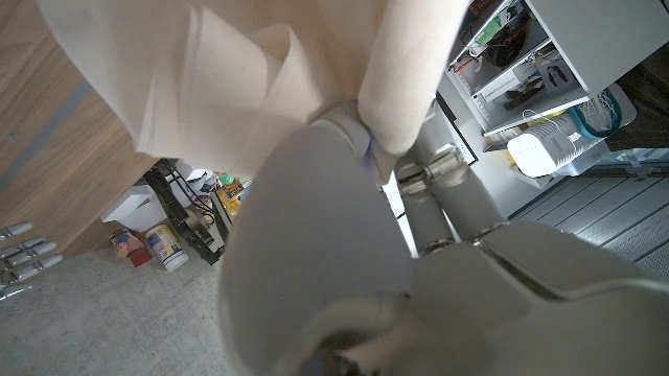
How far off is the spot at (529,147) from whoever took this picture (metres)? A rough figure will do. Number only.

1.62

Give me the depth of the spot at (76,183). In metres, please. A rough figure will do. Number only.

0.55

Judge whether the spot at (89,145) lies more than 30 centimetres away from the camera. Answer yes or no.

yes

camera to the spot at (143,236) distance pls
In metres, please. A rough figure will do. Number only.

1.15

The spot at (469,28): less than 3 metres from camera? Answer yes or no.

yes

